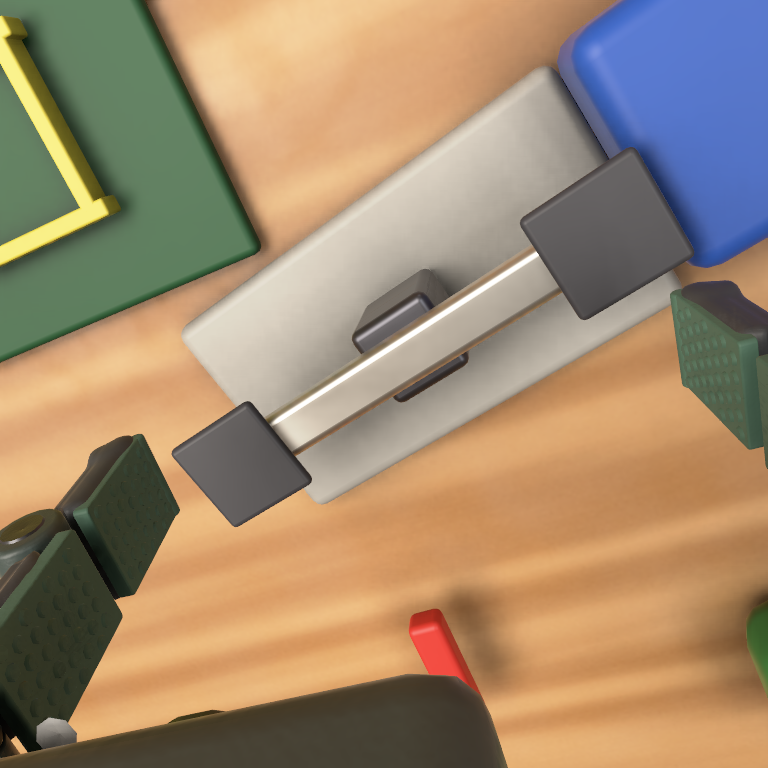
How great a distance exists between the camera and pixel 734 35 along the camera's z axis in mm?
174

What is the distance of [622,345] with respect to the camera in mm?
256

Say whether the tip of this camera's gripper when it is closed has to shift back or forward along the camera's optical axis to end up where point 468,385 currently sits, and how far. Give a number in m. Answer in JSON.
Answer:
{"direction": "forward", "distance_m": 0.086}

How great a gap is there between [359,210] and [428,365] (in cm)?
6.4

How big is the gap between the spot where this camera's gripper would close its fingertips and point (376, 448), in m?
0.102

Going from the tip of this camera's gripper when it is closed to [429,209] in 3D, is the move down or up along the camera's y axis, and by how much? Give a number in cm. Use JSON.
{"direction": "up", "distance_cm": 6.5}

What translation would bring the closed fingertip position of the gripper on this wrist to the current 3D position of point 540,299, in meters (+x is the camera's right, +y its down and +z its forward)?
(0.038, -0.031, 0.027)

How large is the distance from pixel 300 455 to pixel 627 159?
0.160 meters

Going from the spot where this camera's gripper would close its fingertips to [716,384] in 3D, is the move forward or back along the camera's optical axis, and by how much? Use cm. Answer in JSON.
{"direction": "back", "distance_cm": 2.5}

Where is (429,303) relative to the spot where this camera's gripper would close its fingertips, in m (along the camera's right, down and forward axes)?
(0.008, -0.032, 0.041)

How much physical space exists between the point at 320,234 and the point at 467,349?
7.1 centimetres

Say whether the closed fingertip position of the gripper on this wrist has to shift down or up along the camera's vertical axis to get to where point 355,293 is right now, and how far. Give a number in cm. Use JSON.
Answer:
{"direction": "up", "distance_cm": 3.9}

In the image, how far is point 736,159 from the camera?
185mm

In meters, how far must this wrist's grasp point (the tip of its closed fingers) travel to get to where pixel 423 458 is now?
0.113

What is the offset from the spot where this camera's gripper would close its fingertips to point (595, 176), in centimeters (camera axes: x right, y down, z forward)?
(4.9, -6.1, 1.0)

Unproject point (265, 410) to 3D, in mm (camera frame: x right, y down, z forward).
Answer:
(-45, 10, 271)

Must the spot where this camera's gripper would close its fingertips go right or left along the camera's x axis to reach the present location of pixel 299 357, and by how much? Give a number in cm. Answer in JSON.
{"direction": "left", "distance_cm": 3.7}

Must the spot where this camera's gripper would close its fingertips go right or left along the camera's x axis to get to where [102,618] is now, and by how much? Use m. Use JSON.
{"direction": "left", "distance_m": 0.063}

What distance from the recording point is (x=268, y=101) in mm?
238

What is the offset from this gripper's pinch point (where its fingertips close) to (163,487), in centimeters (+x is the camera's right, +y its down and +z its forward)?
(-6.2, 1.9, 1.0)
